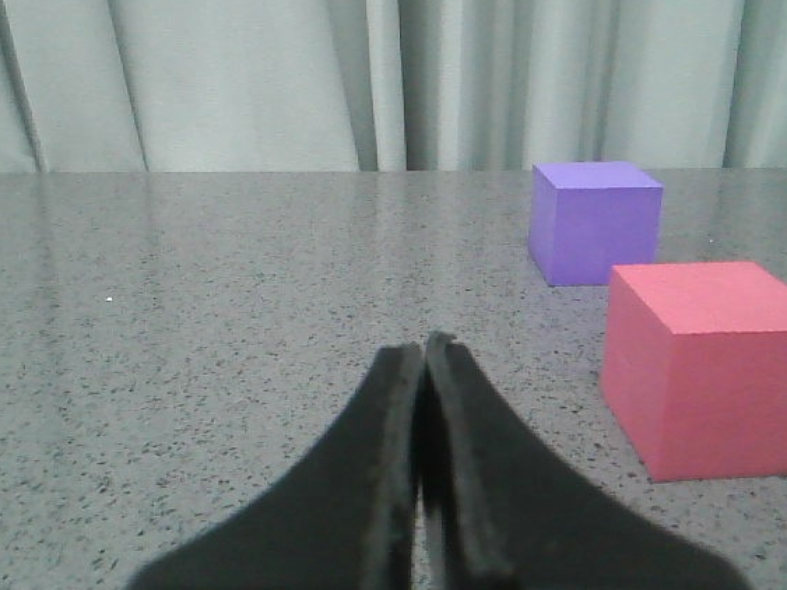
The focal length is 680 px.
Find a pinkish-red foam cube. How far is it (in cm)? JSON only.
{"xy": [721, 365], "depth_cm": 23.0}
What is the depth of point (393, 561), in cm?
6.6
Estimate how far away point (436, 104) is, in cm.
66.4
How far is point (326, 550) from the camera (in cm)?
6.1
